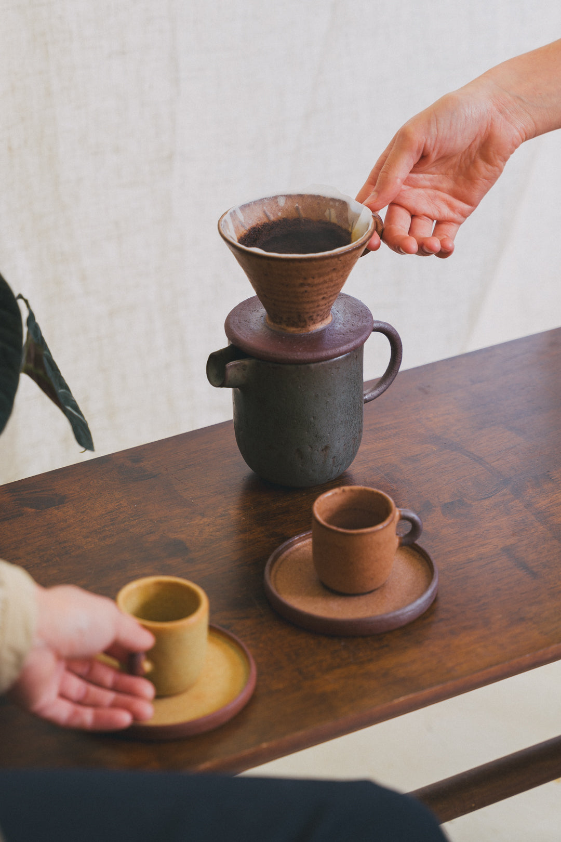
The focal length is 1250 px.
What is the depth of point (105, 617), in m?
0.787
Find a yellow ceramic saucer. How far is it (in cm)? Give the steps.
Pixel: (207, 693)
Edges: (139, 738), (249, 653)
Apparent size = √((249 - 139)² + (738 - 653)²) = 139 px
Actual size ≈ 9.3 cm
Depth = focal length · actual size / apparent size = 1250 · 9.3 / 139 = 83.6 cm
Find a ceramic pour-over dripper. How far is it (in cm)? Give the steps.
Pixel: (298, 274)
Edges: (268, 324), (331, 189)
Apparent size = √((331 - 268)² + (324 - 189)²) = 149 px
Actual size ≈ 11.6 cm
Depth = focal length · actual size / apparent size = 1250 · 11.6 / 149 = 97.3 cm
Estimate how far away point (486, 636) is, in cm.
89.2
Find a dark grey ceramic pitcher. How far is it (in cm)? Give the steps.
Pixel: (301, 408)
Edges: (236, 432), (397, 371)
Apparent size = √((397 - 236)² + (432 - 371)²) = 172 px
Actual size ≈ 14.0 cm
Depth = focal length · actual size / apparent size = 1250 · 14.0 / 172 = 101.7 cm
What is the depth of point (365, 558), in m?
0.894
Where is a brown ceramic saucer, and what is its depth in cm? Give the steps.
Pixel: (342, 608)
Edges: (265, 588), (435, 596)
Apparent size = √((435 - 265)² + (596 - 588)²) = 170 px
Actual size ≈ 12.5 cm
Depth = focal length · actual size / apparent size = 1250 · 12.5 / 170 = 91.9 cm
